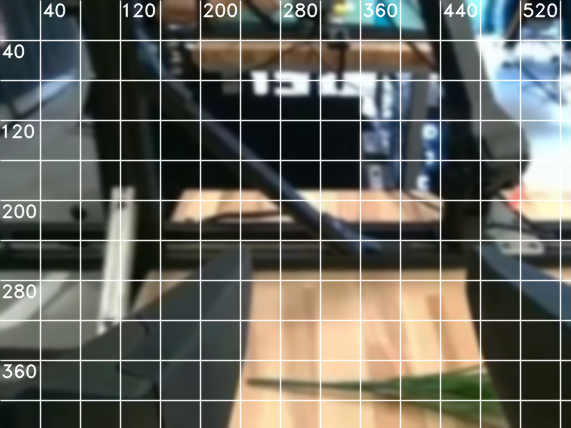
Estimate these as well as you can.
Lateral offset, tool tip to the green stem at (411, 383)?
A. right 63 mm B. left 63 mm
A.

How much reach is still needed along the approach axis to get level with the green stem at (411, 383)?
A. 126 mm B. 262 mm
B.

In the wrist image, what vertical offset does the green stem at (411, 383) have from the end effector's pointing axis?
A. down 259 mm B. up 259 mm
A.

